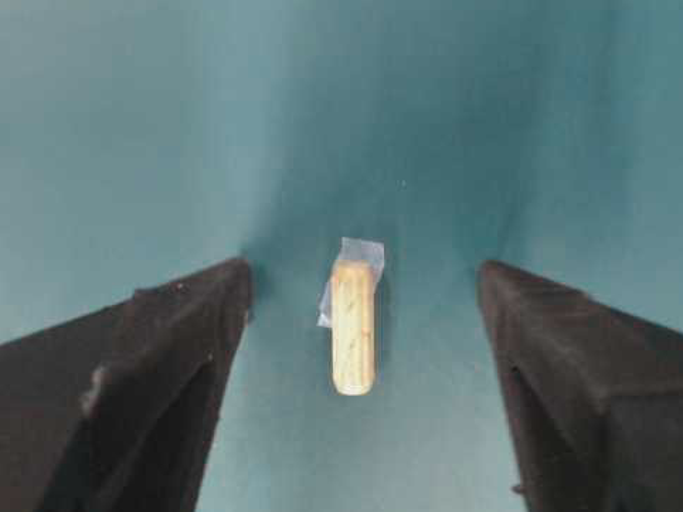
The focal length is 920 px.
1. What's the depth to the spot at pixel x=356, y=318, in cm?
17.8 cm
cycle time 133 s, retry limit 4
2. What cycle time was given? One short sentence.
The cycle time given was 133 s.
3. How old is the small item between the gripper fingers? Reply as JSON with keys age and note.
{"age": null, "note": "can't tell its age from a photo"}
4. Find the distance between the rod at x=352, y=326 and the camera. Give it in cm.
17.8 cm
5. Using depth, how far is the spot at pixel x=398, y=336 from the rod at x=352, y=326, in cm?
1.1 cm
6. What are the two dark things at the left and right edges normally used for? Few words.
gripping and holding objects
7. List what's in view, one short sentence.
A short wooden peg, a small piece of clear tape or film, two dark gripper fingers and a blue-green surface.
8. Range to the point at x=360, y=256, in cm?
18.0 cm
